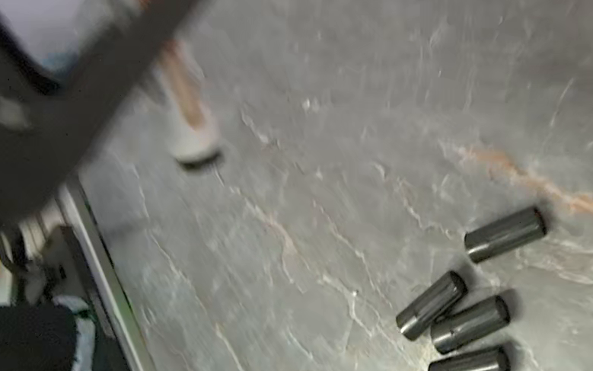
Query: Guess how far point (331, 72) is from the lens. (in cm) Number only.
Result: 30.7
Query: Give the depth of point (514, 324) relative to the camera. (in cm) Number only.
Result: 20.6
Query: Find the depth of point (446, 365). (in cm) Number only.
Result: 21.4
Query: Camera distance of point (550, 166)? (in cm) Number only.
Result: 20.3
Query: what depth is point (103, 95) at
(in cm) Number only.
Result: 13.3
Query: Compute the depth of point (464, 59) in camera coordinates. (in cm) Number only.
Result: 24.2
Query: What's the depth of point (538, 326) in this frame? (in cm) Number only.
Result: 19.8
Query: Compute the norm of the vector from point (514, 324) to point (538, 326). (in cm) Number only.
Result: 1.1
